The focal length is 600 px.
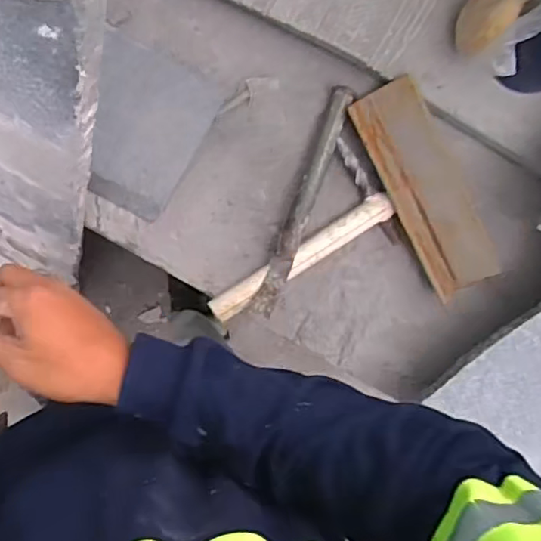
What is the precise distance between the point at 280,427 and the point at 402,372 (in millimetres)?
315

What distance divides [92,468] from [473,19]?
19.20 inches

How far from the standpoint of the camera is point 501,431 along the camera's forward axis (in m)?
0.596

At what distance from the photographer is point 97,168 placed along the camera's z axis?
57.9 cm

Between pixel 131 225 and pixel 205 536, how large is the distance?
0.369 metres

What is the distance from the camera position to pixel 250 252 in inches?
24.98

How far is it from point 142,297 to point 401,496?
1.040 meters

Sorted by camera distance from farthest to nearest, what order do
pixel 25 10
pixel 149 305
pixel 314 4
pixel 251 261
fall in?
pixel 149 305 > pixel 251 261 > pixel 314 4 > pixel 25 10

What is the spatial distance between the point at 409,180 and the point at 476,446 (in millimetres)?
340

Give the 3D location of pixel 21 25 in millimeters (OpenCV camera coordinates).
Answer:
(-107, -105, 246)

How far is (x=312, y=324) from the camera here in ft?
2.120

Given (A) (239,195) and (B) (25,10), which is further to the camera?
(A) (239,195)

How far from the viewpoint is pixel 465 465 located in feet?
1.154

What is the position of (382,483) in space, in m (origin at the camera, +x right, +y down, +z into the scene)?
(0.060, 0.122, 0.354)

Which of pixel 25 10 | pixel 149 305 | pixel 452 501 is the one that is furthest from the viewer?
pixel 149 305

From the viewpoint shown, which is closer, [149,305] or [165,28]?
[165,28]

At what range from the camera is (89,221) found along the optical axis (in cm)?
59.5

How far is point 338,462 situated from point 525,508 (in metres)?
0.094

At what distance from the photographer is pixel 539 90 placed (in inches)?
23.85

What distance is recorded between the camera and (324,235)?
24.44 inches

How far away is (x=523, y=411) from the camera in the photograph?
0.596 m

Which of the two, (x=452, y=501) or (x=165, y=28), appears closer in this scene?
(x=452, y=501)

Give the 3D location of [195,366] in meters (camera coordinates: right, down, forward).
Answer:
(-0.050, 0.062, 0.380)
